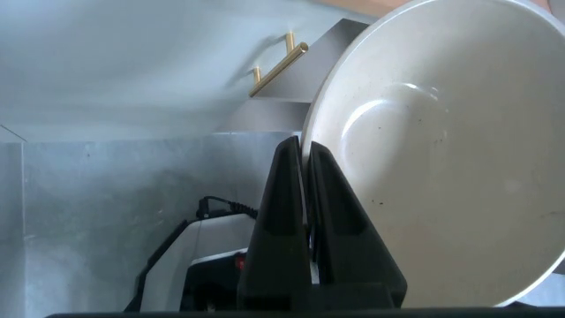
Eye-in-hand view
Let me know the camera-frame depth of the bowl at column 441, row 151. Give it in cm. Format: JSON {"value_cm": 16.6}
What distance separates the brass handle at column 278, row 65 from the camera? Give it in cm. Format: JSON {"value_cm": 33.6}
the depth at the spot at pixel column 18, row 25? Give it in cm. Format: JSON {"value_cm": 20.4}
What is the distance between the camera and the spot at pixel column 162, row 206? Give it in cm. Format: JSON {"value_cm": 81.9}
